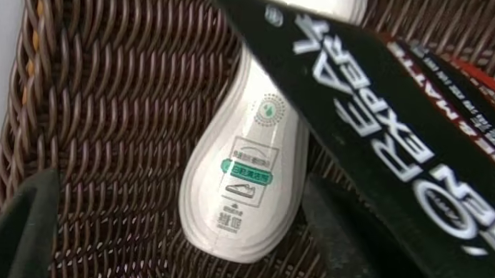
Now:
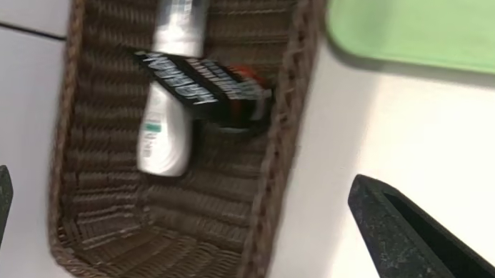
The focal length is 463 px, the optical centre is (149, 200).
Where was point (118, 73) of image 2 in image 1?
[149, 28]
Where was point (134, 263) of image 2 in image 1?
out of view
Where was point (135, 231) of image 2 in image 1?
out of view
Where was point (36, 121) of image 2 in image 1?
out of view
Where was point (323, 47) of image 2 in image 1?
out of view
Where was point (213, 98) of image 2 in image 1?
out of view
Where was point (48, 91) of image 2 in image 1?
out of view
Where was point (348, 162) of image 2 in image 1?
out of view
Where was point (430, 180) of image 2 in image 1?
out of view
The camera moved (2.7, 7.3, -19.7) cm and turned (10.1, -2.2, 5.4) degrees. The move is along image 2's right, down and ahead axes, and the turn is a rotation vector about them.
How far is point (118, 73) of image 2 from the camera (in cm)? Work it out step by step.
Same point in image 1: (149, 28)
Lens distortion: small
With the camera's turn undone = (149, 28) rotated by (-10.1, 2.2, -5.4) degrees = (155, 116)
Parallax in y = 116 − 73 = 43 px
Pixels from centre = 116 − 200 = -84 px
Depth = (focal length × move down − pixels from centre × move ahead) / parallax = (463 × 7.3 − (-84) × (-19.7)) / 43 = (3379.9 − 1654.8) / 43 = 1725.1 / 43 = 40.1 cm
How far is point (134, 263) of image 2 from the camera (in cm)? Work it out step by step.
Same point in image 1: out of view, so can't triangulate
Depth ≈ 38.3 cm
